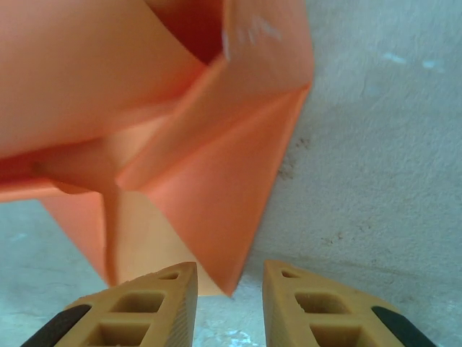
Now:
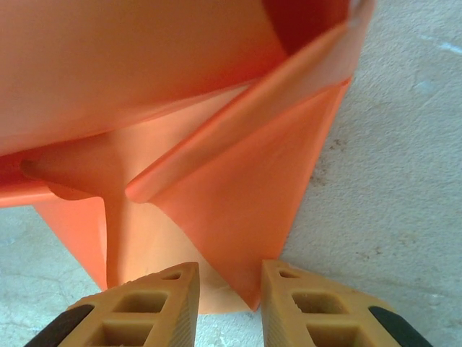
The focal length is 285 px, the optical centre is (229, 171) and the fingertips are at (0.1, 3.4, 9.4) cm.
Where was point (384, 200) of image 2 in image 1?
[343, 191]
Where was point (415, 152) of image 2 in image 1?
[367, 148]
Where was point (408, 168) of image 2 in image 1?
[362, 162]
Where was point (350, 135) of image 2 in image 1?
[312, 134]
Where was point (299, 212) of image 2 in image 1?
[270, 203]
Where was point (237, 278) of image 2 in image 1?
[215, 266]
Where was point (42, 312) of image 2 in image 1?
[49, 301]
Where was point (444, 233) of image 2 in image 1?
[394, 218]
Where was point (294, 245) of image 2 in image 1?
[268, 233]
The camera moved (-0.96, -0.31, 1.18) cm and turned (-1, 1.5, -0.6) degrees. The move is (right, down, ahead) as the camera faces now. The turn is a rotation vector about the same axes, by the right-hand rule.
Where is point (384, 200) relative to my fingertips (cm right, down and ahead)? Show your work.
Match in image 1: (343, 191)
Lens distortion: small
Without the rotation = (343, 191) rotated by (1, -1.5, 0.6) degrees = (334, 187)
Shift in x = 334 − 384 = -50 px
Pixels from centre = 334 − 229 = 105 px
Depth = (focal length × move right − pixels from centre × move ahead) / shift = (285 × (-0.96) − 105 × 1.18) / (-50) = (-273.6 − 123.9) / (-50) = -397.5 / (-50) = 8.0 cm
Right of the camera = (x − centre x) × depth / focal length = (384 − 229) × 8.0 / 285 = 4.4 cm
Down from the camera = (y − centre y) × depth / focal length = (200 − 171) × 8.0 / 285 = 0.8 cm
From the fingertips = (right, down, depth) − fingertips = (4.4, 0.8, 8.0) − (0.1, 3.4, 9.4) = (4.3, -2.6, -1.4) cm
Between the fingers? no
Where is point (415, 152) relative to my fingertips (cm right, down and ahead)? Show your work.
Match in image 1: (367, 148)
Lens distortion: small
Without the rotation = (367, 148) rotated by (1, -1.5, 0.6) degrees = (358, 145)
Shift in x = 358 − 415 = -57 px
Pixels from centre = 358 − 229 = 129 px
Depth = (focal length × move right − pixels from centre × move ahead) / shift = (285 × (-0.96) − 129 × 1.18) / (-57) = (-273.6 − 152.22) / (-57) = -425.82 / (-57) = 7.5 cm
Right of the camera = (x − centre x) × depth / focal length = (415 − 229) × 7.5 / 285 = 4.9 cm
Down from the camera = (y − centre y) × depth / focal length = (152 − 171) × 7.5 / 285 = -0.5 cm
From the fingertips = (right, down, depth) − fingertips = (4.9, -0.5, 7.5) − (0.1, 3.4, 9.4) = (4.8, -3.9, -1.9) cm
Between the fingers? no
